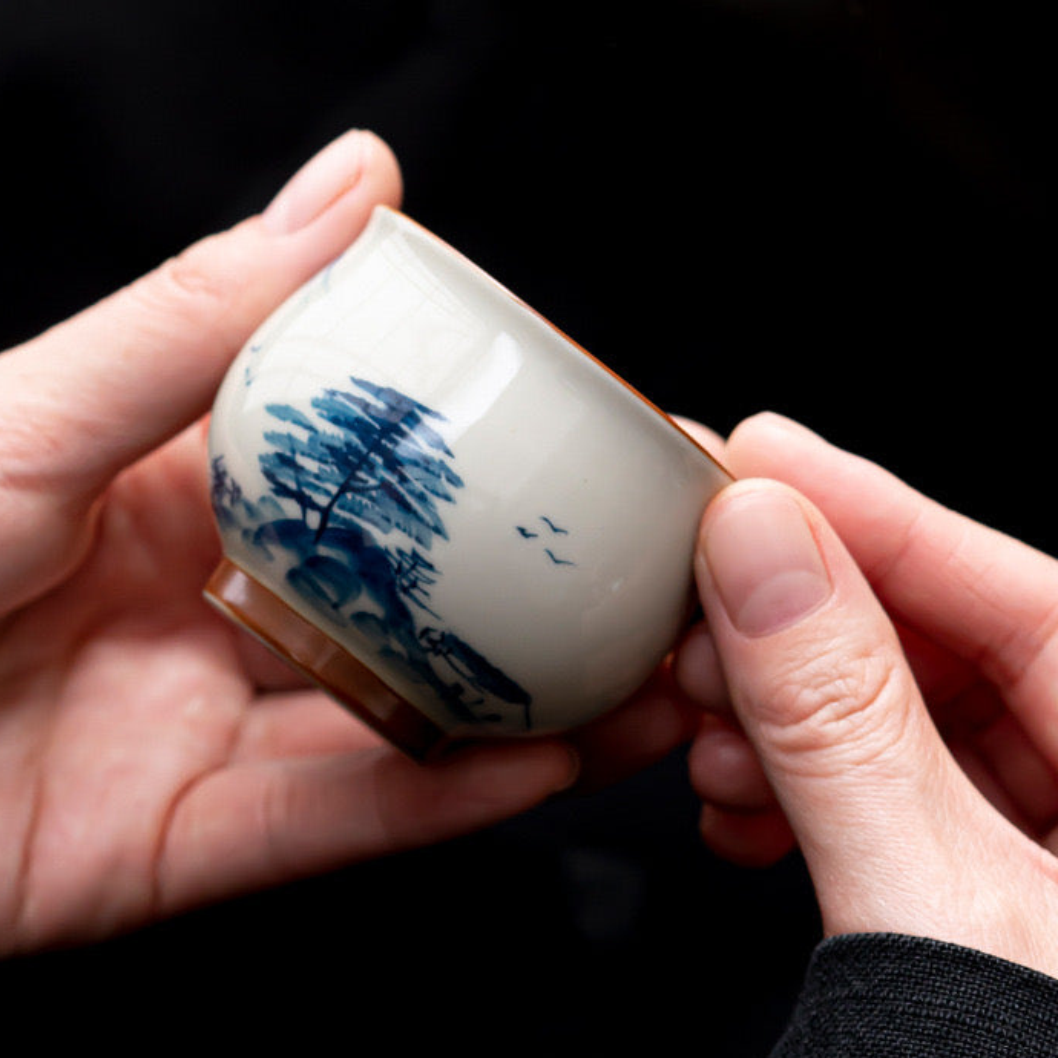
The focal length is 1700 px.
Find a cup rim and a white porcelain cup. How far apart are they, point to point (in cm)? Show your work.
Cup rim: at (538, 316), depth ≈ 21.5 cm
White porcelain cup: at (450, 502), depth ≈ 21.7 cm
Offset across the image ≈ 2.6 cm
Depth offset = 21.7 - 21.5 = 0.2 cm
Total distance = √(offset across the image² + depth offset²) = √(2.6² + 0.2²) = 2.6 cm
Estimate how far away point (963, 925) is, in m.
0.222
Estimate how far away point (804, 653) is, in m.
0.232
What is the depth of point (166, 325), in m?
0.262
